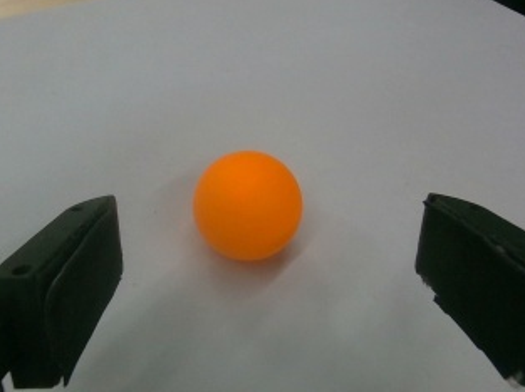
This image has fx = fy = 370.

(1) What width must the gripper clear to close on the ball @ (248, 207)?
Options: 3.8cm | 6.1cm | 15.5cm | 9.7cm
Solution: 3.8cm
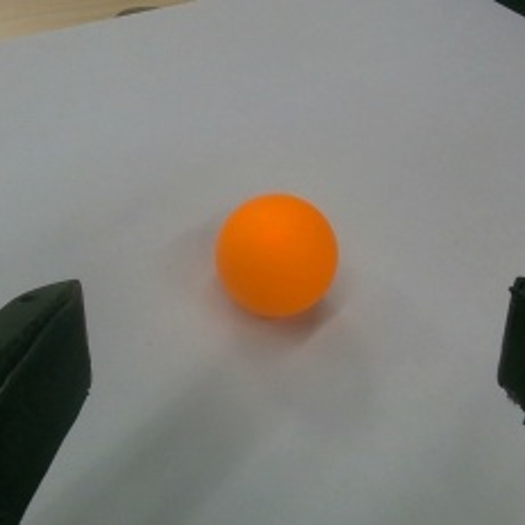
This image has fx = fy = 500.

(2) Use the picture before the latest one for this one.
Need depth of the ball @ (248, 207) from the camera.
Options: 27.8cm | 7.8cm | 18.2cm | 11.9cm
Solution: 11.9cm
